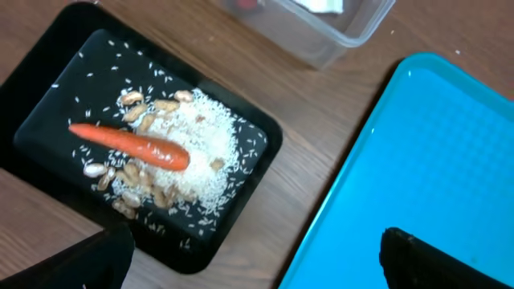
Input: I need to line up with the black tray seen at (48, 95). How far sideways (millimeters)? Tell me briefly.
Output: It's 240 mm to the left.
Input: How far left/right must the TCP travel to sit in line with the carrot seen at (132, 146) (millimeters)? Tell me briefly.
Output: My estimate is 137 mm to the left.
Input: The carrot seen at (132, 146): how far in front of the fingers, along the direction the hand points (millimeters)? Tell me briefly.
Output: Approximately 182 mm.
Input: depth from camera for the black tray seen at (48, 95)
Use millimeters. Tell me briefly.
Output: 296 mm.
